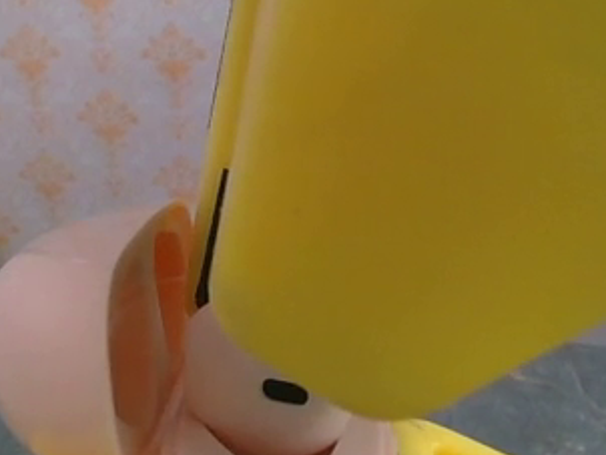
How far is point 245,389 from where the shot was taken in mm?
62

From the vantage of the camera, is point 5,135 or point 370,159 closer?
point 370,159

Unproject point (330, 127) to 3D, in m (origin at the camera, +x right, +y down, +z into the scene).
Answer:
(0.001, -0.005, 0.040)

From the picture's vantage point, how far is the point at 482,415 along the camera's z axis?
580 millimetres

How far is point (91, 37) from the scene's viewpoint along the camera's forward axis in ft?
2.287

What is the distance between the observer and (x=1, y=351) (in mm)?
63

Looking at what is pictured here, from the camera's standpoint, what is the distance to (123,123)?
2.389 feet

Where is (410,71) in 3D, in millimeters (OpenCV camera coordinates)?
(5, -7, 37)

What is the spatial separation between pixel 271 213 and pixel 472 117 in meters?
0.013

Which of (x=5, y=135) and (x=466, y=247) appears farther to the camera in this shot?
(x=5, y=135)

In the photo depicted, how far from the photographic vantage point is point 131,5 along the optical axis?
0.677 meters

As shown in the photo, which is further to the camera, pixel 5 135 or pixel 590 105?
pixel 5 135

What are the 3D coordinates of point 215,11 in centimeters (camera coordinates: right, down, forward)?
(-7.5, -18.7, 66.6)

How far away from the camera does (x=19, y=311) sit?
0.204 feet

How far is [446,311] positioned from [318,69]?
0.016 m

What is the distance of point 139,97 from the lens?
714 millimetres

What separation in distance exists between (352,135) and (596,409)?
601 millimetres

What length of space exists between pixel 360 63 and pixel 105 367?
1.33 inches

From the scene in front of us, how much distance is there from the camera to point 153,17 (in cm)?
67.8
